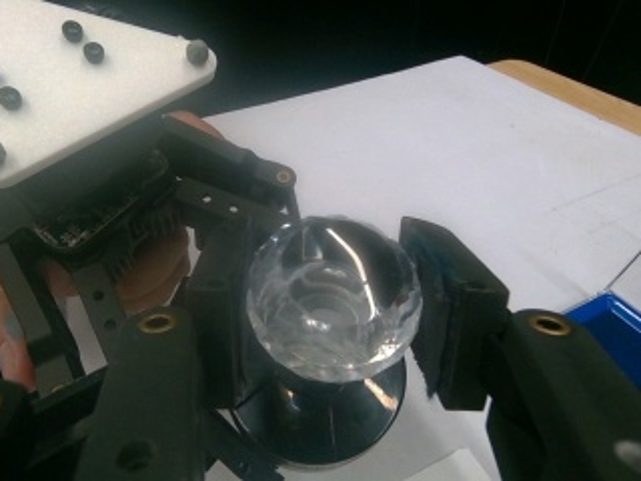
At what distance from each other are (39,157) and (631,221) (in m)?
0.369

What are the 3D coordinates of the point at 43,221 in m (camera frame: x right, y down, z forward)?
(-0.088, -0.006, 0.131)

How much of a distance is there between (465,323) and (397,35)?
1369 mm

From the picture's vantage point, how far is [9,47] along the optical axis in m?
0.101

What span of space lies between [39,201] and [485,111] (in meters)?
0.429

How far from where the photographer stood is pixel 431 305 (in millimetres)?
87

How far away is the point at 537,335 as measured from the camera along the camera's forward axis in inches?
2.71

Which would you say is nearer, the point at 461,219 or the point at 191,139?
the point at 191,139

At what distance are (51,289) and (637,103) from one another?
1.659 m

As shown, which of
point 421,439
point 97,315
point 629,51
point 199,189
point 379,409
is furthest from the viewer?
point 629,51

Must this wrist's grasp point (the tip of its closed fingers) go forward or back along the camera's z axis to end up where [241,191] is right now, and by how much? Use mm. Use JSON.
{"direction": "forward", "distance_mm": 50}

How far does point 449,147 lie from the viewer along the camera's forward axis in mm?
402

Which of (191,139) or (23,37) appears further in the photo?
(191,139)

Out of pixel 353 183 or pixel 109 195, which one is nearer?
pixel 109 195

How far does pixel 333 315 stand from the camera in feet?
0.275

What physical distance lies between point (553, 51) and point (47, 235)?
1.525 metres

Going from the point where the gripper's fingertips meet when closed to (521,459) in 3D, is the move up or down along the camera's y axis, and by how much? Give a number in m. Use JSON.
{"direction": "down", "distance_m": 0.026}

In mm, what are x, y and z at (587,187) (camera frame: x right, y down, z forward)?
(211, -42, 357)

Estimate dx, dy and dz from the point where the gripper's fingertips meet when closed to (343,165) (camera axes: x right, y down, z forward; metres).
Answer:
(0.018, -0.072, 0.269)

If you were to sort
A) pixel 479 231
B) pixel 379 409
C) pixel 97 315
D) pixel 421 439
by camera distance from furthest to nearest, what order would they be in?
pixel 479 231, pixel 421 439, pixel 97 315, pixel 379 409

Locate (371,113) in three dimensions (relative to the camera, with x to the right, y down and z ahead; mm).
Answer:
(52, -131, 454)

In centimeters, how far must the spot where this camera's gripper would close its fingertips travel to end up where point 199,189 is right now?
6.6

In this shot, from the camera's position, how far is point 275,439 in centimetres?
9.7

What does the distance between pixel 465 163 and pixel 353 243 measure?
325 mm

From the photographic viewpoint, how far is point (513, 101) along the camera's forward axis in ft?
1.540

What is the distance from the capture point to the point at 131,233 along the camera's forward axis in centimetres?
15.0

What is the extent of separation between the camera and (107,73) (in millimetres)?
104
